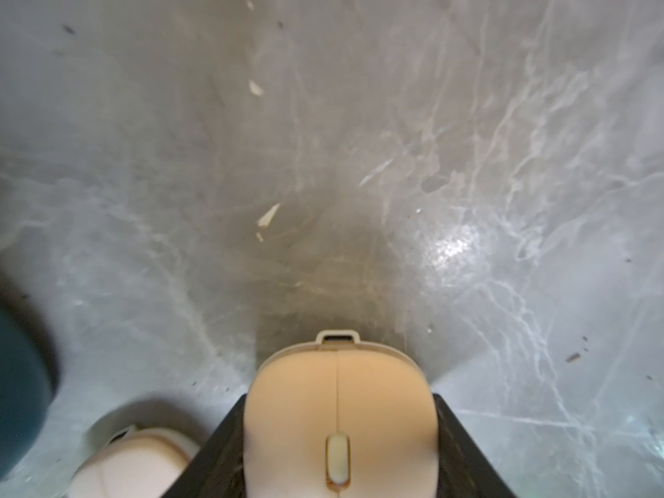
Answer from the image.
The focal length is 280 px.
What's the z-distance of point column 255, row 86 from the camera?
About 0.073 m.
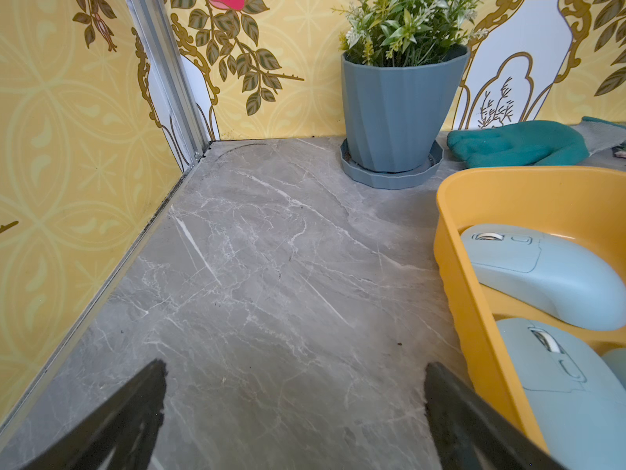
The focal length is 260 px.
What's the z-distance of point column 168, row 244 from the camera?
About 0.291 m.
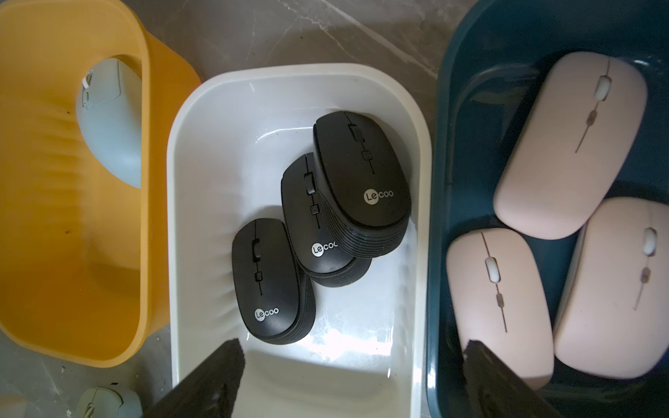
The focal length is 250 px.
What's the z-distance of point column 584, row 145 from the camera?
About 0.142 m.
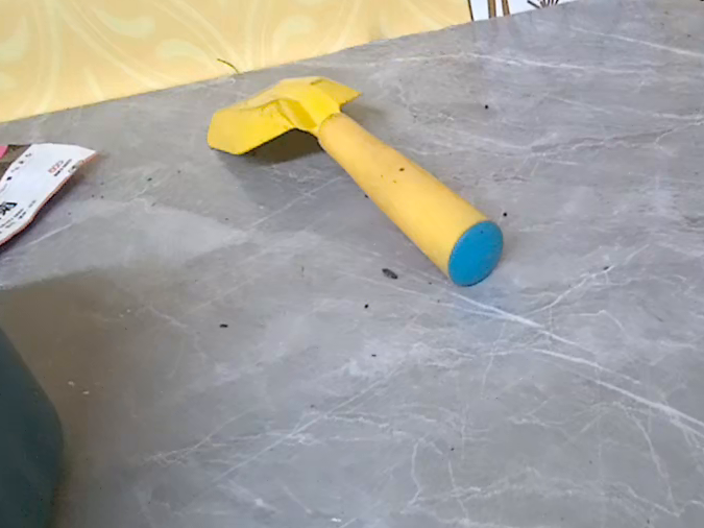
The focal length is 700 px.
What's the z-distance of point column 634, row 62 from the camera?
About 0.371 m.
